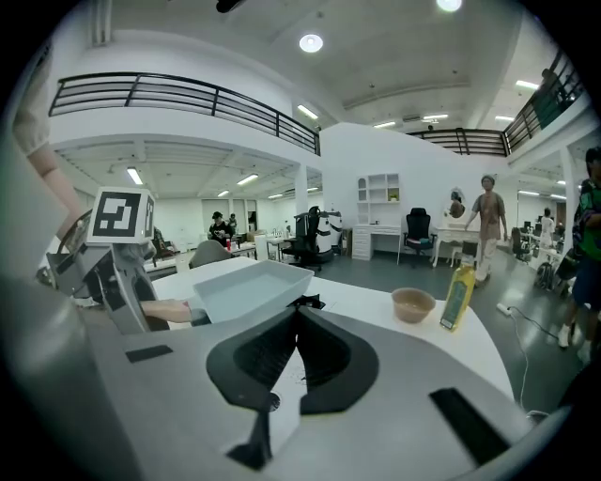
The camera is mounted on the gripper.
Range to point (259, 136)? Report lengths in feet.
8.0 ft
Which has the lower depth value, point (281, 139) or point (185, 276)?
point (185, 276)
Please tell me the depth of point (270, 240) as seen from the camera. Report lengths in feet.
10.1 ft
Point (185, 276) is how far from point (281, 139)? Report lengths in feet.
10.6 ft
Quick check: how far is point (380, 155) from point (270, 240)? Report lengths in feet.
10.3 ft
